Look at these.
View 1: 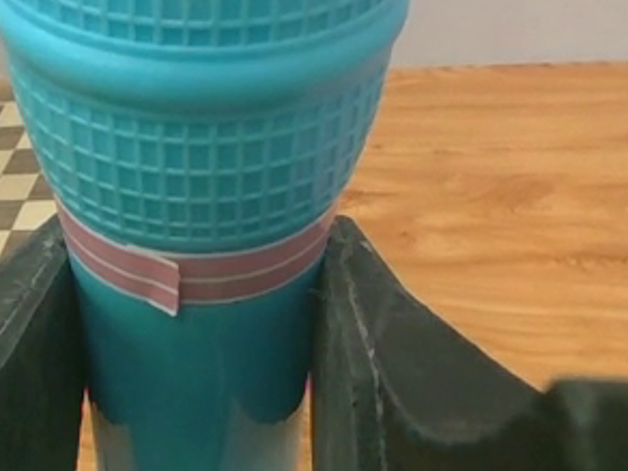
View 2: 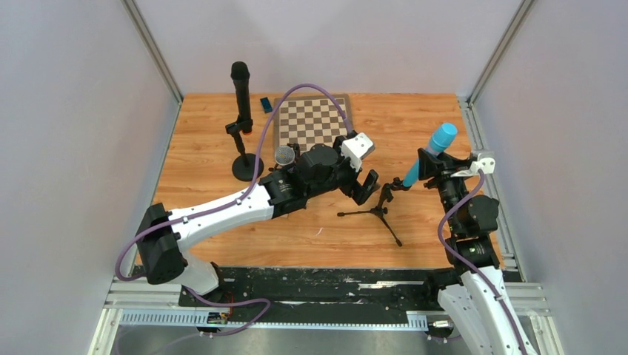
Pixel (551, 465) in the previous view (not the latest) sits 3 cm from the camera.
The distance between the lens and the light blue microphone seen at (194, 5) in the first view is 8 cm.
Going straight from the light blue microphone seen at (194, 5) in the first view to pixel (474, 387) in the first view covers 4 cm.
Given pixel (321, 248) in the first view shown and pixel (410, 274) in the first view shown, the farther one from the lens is pixel (410, 274) in the first view shown.
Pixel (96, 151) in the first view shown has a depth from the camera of 9 cm.
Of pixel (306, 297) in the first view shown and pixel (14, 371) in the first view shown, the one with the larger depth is pixel (306, 297) in the first view shown.
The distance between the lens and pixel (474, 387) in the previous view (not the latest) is 9 cm.
